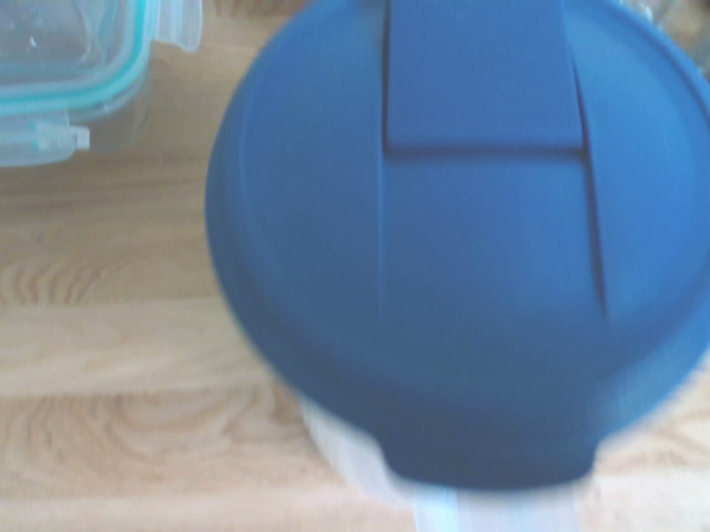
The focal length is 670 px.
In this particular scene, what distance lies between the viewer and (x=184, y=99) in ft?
1.52

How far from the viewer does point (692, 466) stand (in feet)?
1.17

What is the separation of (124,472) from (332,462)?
10.8 cm

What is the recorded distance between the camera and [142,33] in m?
0.40

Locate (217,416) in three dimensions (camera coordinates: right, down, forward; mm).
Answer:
(-75, 85, 368)

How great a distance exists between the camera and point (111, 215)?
0.42 metres

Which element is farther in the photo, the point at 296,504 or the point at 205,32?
the point at 205,32

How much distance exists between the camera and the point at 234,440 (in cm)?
36.2

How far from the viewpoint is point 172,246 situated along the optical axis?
1.358 feet

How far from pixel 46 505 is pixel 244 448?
10.2 cm

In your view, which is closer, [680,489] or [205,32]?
[680,489]

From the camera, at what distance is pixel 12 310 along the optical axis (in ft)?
1.27

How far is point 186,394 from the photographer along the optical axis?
0.37m

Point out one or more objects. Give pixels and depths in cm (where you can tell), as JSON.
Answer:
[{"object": "teal-rimmed food container", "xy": [67, 78], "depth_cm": 38.3}, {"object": "blue lid", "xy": [466, 244]}]

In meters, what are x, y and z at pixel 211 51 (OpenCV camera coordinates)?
(-0.103, -0.148, 0.481)

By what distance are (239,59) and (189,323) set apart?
19.9 cm

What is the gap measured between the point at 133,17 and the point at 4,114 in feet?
0.30
